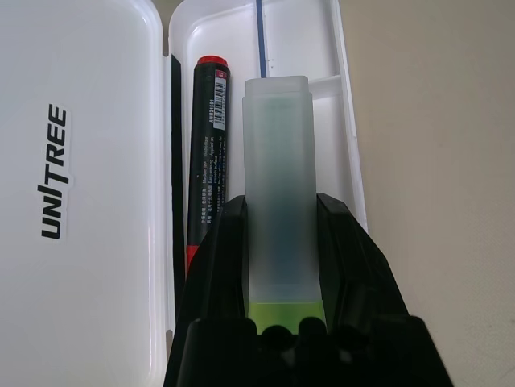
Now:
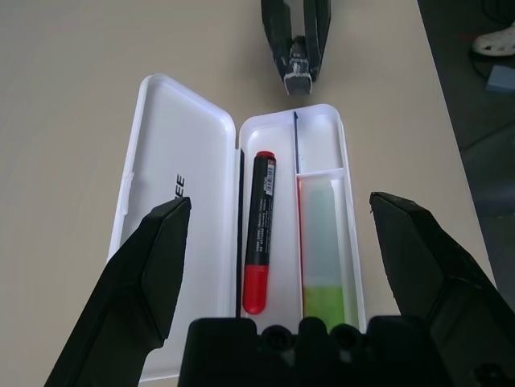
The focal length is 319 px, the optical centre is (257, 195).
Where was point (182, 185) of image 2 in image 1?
[61, 122]
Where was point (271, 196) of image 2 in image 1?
[223, 130]
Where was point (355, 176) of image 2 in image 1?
[359, 91]
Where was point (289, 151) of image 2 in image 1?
[251, 55]
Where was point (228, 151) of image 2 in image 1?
[153, 57]
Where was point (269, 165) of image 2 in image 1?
[218, 80]
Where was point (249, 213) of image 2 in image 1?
[190, 160]
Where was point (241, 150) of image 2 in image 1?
[172, 57]
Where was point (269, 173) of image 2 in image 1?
[219, 93]
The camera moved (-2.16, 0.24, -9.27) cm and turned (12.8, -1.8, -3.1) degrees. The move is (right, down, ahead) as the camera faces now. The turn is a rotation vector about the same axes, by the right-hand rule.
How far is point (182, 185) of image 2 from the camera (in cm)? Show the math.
In image 1: (61, 122)
Lens distortion: small
With the camera's turn undone = (61, 122) rotated by (-12.8, 1.8, 3.1) degrees = (82, 185)
Disparity in x = 82 − 182 = -100 px
Pixels from centre = 82 − 257 = -175 px
Depth = (focal length × move right − pixels from centre × move ahead) ÷ disparity = (319 × (-2.16) − (-175) × (-9.27)) ÷ (-100) = (-689.04 − 1622.25) ÷ (-100) = -2311.29 ÷ (-100) = 23.1 cm
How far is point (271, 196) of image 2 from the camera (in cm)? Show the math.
In image 1: (223, 130)
Lens distortion: small
With the camera's turn undone = (223, 130) rotated by (-12.8, 1.8, 3.1) degrees = (235, 201)
Disparity in x = 235 − 271 = -36 px
Pixels from centre = 235 − 257 = -22 px
Depth = (focal length × move right − pixels from centre × move ahead) ÷ disparity = (319 × (-2.16) − (-22) × (-9.27)) ÷ (-36) = (-689.04 − 203.94) ÷ (-36) = -892.98 ÷ (-36) = 24.8 cm
